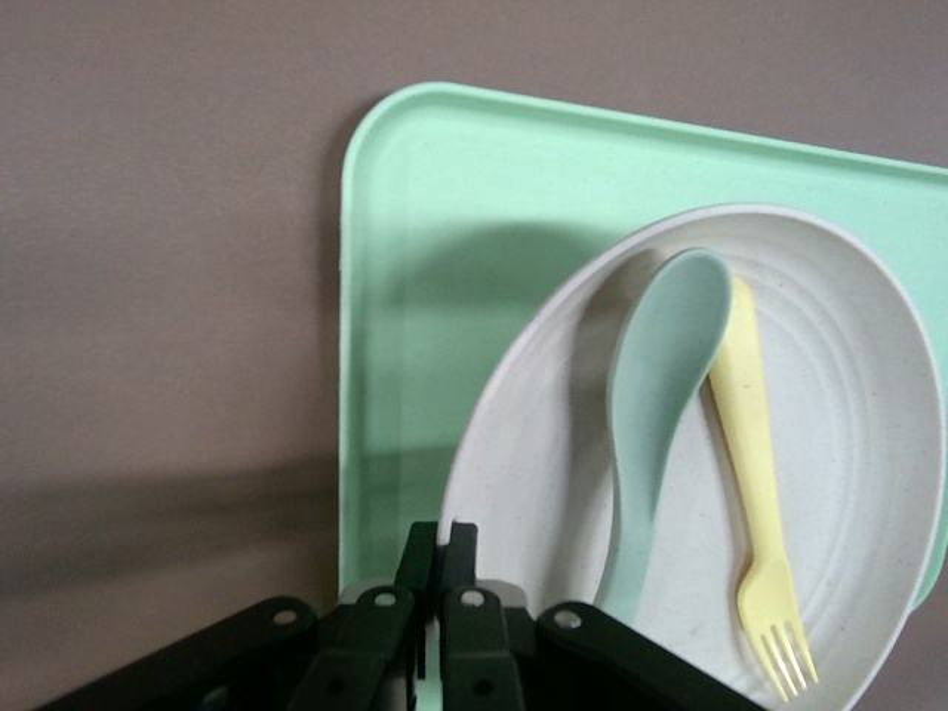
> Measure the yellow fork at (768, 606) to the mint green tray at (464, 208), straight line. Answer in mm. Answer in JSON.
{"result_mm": 206}
